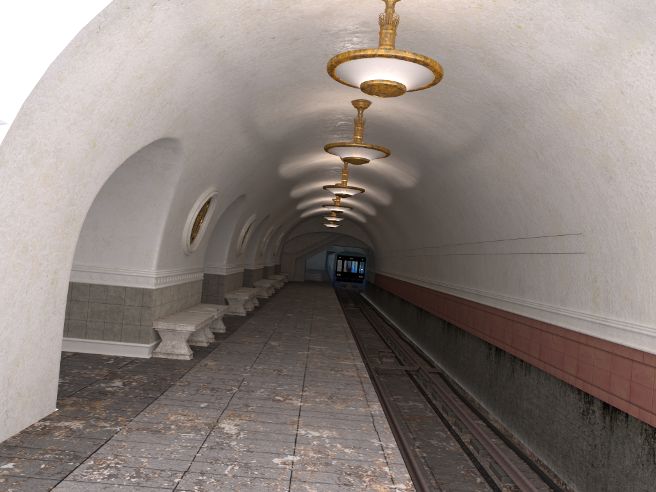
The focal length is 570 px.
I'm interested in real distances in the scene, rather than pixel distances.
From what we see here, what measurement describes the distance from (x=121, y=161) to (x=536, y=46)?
13.3 feet

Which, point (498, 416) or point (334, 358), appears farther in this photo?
point (498, 416)

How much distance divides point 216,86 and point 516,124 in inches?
140

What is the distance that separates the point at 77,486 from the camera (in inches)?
146

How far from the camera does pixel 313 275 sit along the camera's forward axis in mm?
46951

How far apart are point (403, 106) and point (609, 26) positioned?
167 inches

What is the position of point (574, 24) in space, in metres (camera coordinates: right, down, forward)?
(1.97, -1.77, 4.53)

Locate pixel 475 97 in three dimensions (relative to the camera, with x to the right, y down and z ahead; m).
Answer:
(1.80, -1.81, 6.92)

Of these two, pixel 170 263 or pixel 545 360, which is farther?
pixel 170 263

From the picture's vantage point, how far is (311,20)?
5.51 meters

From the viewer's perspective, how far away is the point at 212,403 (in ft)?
19.5

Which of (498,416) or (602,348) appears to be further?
(498,416)

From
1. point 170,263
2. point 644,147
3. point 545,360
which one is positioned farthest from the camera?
point 170,263

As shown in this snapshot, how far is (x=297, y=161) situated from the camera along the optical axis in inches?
511

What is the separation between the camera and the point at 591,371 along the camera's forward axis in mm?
6668

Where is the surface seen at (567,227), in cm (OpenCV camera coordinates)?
(302, -23, 716)

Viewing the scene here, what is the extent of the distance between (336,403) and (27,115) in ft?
14.0

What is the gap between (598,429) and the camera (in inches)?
260

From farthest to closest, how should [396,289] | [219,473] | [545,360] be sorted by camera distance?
1. [396,289]
2. [545,360]
3. [219,473]

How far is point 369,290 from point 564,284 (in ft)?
97.8

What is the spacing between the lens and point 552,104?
5.83m

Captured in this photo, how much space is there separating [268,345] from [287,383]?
2816 millimetres

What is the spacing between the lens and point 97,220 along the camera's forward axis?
26.1 feet
